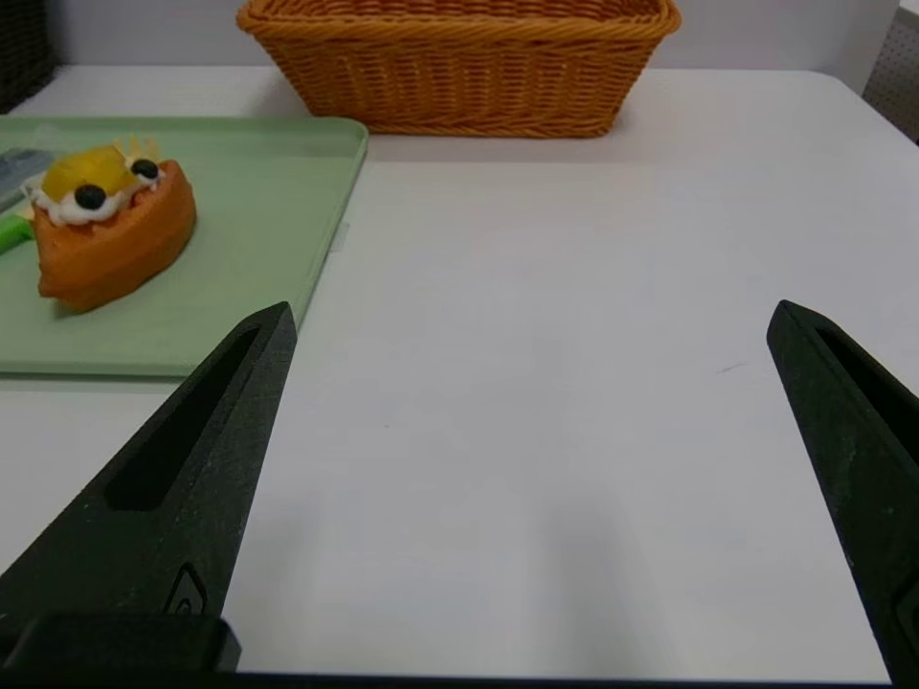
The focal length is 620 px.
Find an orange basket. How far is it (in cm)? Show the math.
Position in the image: (462, 63)
Edge pixels: (280, 69), (643, 69)
Size in pixels = 643 − 280 = 363 px
Real size ≈ 24.4 cm
Distance = focal length × real size ÷ size in pixels = 620 × 24.4 ÷ 363 = 41.7 cm
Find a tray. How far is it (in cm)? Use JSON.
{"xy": [259, 240], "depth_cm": 35.3}
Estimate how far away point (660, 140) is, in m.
0.458
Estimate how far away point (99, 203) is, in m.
0.294
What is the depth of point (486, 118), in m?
0.446
